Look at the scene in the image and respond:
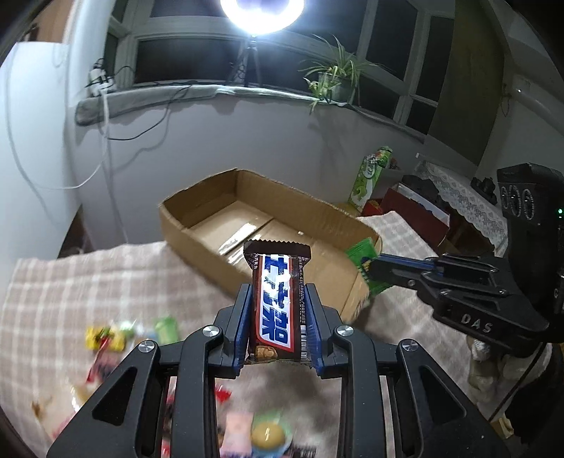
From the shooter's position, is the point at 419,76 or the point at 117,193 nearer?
the point at 117,193

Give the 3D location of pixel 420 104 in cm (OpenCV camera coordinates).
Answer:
(138.5, -127.2, 149.4)

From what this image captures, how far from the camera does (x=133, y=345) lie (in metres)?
0.157

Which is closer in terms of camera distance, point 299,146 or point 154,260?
point 154,260

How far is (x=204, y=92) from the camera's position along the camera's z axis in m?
0.471

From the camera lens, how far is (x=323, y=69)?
0.605 m

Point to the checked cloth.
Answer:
(71, 282)

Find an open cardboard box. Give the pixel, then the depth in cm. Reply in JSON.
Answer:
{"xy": [197, 226], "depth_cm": 30.9}

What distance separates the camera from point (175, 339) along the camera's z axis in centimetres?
17.5

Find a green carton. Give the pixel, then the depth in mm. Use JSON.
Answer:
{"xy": [370, 176], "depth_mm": 858}

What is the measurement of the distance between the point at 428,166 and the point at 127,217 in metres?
1.497

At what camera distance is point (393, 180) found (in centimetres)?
86.6

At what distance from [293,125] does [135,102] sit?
0.496 metres

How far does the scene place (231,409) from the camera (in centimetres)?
13.9

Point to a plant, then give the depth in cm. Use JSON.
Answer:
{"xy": [331, 81], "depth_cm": 54.1}

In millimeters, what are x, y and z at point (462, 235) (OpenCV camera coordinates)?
(1245, 11, 1072)

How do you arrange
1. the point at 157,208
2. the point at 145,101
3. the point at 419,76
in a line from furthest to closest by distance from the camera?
the point at 419,76 → the point at 157,208 → the point at 145,101

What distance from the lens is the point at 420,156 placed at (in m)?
0.977

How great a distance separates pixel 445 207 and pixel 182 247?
1283 millimetres

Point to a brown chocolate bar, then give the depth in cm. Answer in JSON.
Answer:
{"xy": [279, 299], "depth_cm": 10.4}

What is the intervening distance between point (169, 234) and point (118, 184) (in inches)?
18.69

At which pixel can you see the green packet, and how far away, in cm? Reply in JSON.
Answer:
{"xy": [361, 252], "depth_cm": 16.5}

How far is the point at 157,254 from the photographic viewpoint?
25.6cm
